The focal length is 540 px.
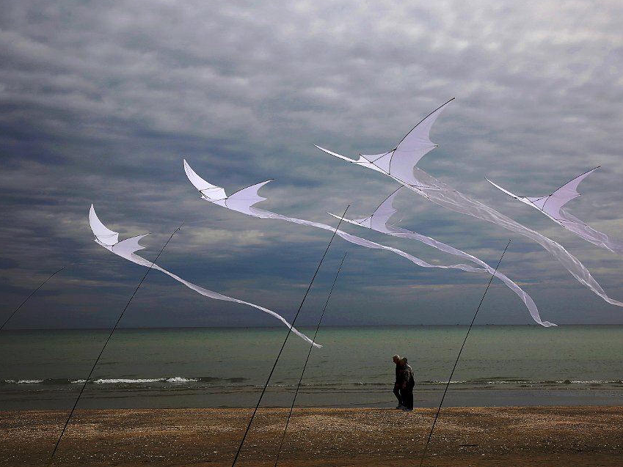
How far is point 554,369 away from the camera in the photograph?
113 ft

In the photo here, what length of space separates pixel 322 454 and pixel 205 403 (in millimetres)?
10939

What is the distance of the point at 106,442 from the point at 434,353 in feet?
145

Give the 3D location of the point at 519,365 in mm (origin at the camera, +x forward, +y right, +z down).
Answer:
(37482, 14505, 9221)

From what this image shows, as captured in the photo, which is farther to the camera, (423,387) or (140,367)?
(140,367)

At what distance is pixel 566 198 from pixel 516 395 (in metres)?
17.4

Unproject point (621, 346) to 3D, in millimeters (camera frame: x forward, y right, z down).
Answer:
(62125, 36106, 13141)

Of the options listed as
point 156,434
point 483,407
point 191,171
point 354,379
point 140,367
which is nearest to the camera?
point 191,171

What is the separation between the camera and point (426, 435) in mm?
11764

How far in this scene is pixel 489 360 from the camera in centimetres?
4262

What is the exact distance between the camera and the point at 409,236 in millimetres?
7213

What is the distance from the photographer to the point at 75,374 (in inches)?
1355

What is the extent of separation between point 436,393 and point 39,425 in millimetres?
14574

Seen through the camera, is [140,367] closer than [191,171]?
No

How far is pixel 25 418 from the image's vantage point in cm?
1559

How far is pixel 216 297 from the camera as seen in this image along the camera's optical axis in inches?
250

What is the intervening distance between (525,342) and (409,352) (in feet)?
98.9

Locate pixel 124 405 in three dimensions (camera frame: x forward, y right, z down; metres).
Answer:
(19.83, -6.77, 6.25)

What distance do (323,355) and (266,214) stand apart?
146 ft

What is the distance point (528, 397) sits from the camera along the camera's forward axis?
67.9 ft

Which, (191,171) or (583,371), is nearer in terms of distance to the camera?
(191,171)

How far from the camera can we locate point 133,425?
13755mm

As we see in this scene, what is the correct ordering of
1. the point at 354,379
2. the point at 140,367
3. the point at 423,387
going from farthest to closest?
the point at 140,367 > the point at 354,379 > the point at 423,387
